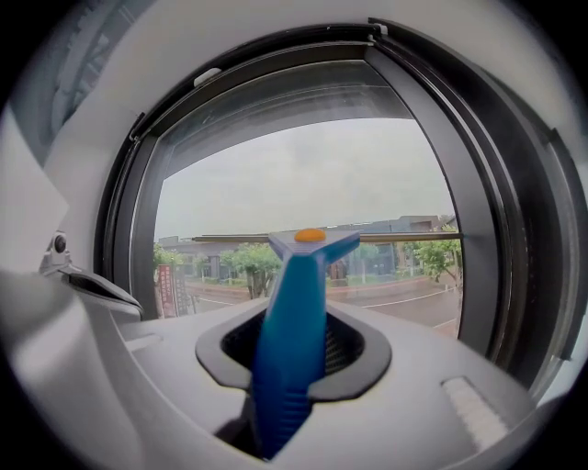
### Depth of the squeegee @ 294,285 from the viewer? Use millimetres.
77 mm.

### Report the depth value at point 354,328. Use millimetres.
59 mm.

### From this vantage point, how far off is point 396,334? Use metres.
0.050 m.

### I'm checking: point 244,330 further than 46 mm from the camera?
Yes.

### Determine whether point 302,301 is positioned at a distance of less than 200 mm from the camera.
Yes.

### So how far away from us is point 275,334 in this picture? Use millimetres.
64 mm.

